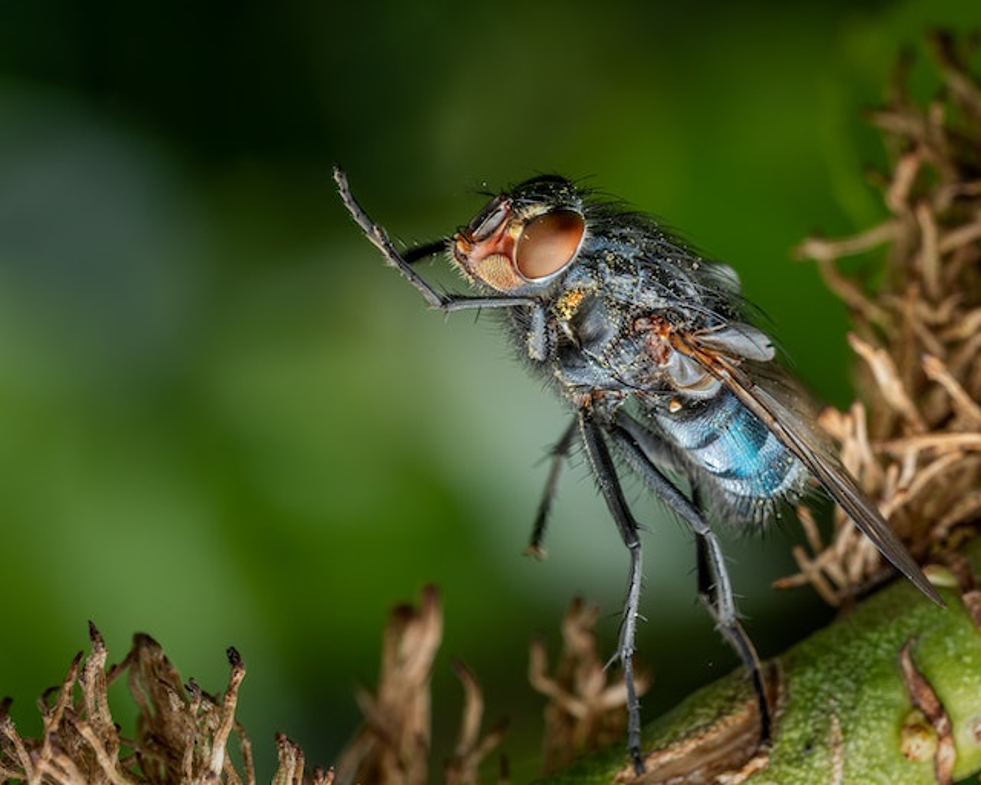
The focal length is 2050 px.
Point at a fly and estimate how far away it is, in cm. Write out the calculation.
Location: (647, 382)
Opposite edges: (339, 170), (941, 603)
Size in pixels = sqrt((941 - 339)**2 + (603 - 170)**2) = 742 px
True size ~ 1.8 cm
Distance from the camera = focal length * true size / size in pixels = 2050 * 1.8 / 742 = 5.0 cm
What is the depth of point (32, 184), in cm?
6.5
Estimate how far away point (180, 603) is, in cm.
5.8
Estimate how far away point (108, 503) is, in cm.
5.8
